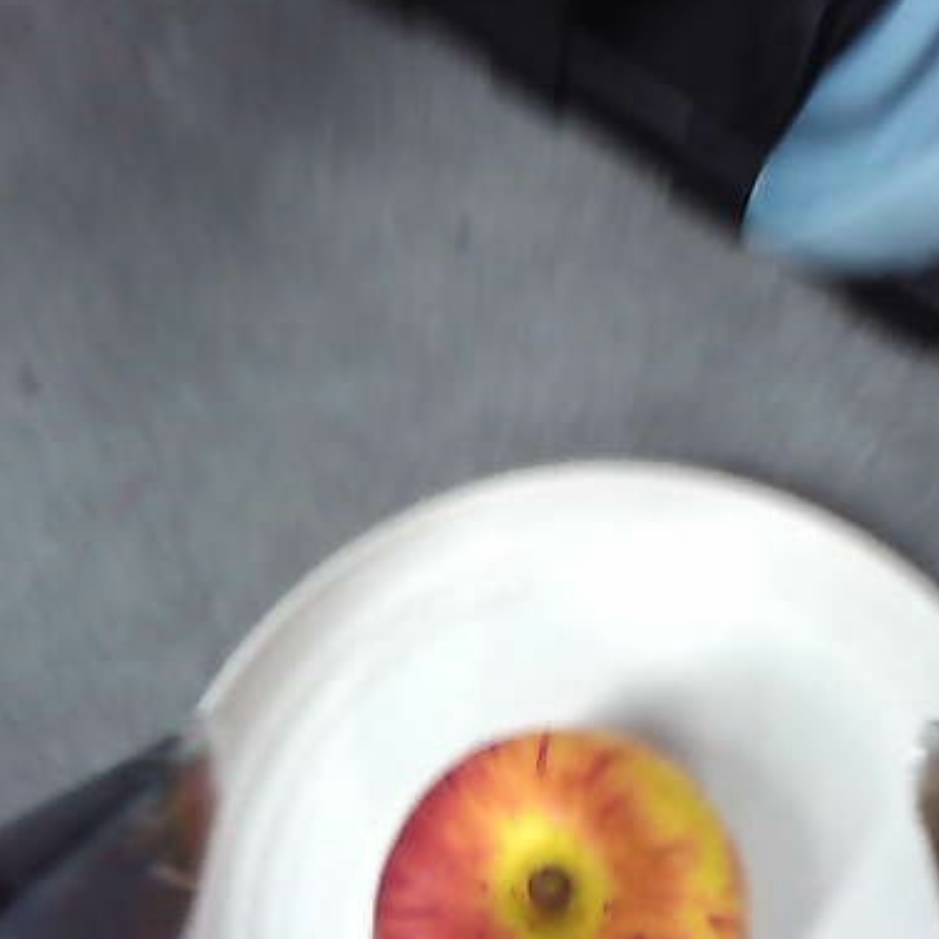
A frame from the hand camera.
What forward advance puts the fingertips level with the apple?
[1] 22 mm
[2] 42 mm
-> [2]
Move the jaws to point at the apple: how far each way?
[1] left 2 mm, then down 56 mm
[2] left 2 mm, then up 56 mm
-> [1]
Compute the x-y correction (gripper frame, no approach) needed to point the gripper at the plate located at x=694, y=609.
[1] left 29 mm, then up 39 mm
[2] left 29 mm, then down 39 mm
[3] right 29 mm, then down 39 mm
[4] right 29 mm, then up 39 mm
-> [3]
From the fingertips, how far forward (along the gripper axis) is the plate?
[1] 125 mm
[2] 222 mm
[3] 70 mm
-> [1]
